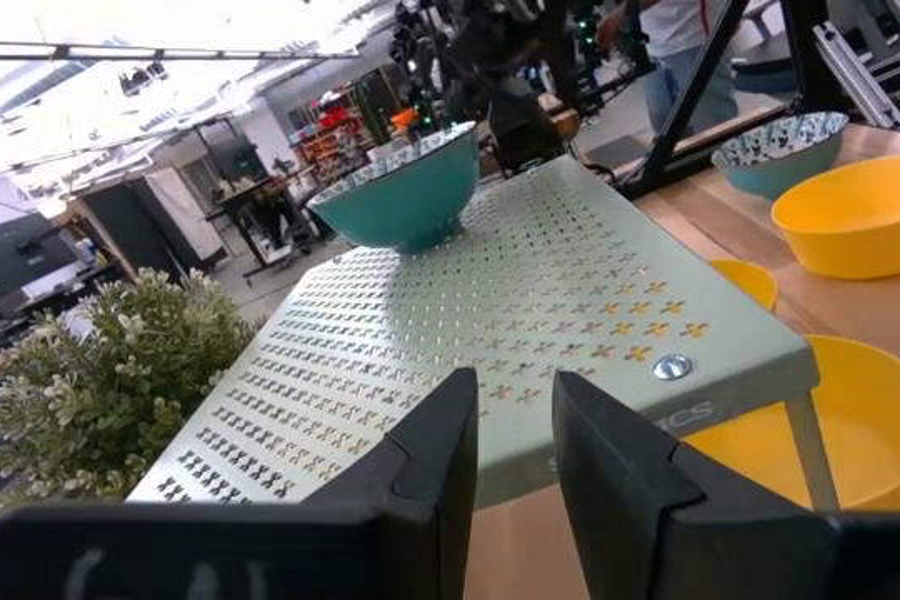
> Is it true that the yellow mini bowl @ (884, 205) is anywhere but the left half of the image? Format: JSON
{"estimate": "yes"}
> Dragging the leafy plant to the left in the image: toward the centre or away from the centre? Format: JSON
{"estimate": "away from the centre"}
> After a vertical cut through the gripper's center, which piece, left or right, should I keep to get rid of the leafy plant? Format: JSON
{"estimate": "right"}
